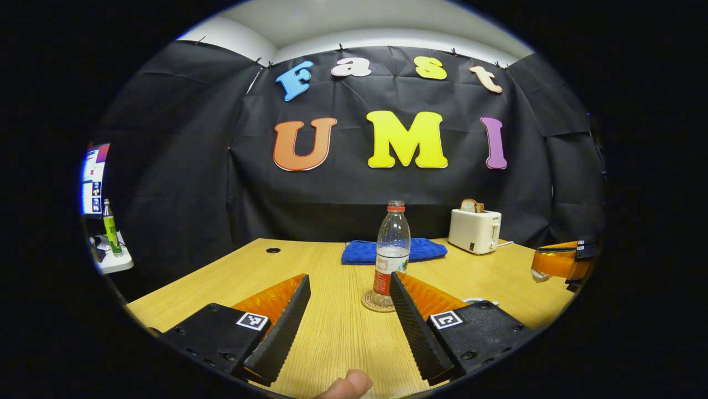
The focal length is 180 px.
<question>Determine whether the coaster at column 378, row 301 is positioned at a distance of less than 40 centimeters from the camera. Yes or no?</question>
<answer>Yes</answer>
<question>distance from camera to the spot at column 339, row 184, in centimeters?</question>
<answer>67 centimeters from the camera.</answer>
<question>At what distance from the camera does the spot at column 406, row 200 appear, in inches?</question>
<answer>Around 25 inches.</answer>
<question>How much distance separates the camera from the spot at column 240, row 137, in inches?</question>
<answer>I'd estimate 27 inches.</answer>
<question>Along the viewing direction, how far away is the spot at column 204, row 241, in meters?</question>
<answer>I'd estimate 0.54 meters.</answer>
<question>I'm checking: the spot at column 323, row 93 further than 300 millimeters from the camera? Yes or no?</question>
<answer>Yes</answer>
